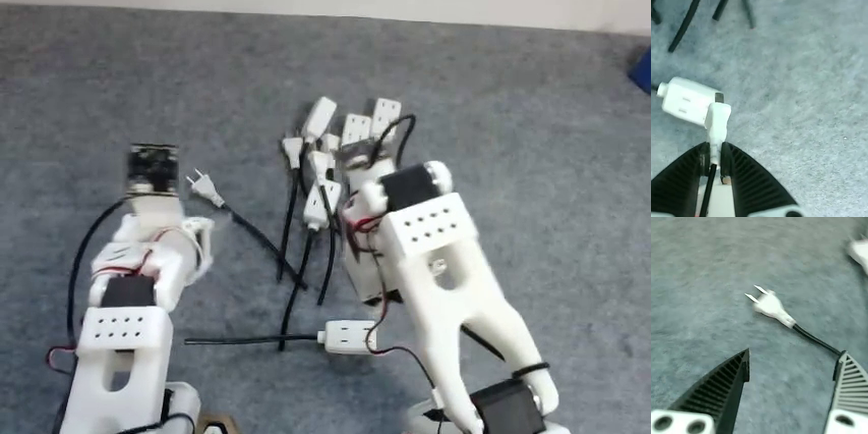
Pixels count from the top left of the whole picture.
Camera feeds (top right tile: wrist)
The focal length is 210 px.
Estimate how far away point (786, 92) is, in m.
0.193
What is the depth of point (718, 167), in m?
0.123
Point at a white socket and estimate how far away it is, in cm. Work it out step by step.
Pixel: (685, 101)
Edge pixels: (680, 118), (694, 81)
Apparent size = √((694 - 680)² + (118 - 81)²) = 40 px
Actual size ≈ 3.5 cm
Depth = focal length · actual size / apparent size = 210 · 3.5 / 40 = 18.4 cm
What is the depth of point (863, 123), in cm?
21.3
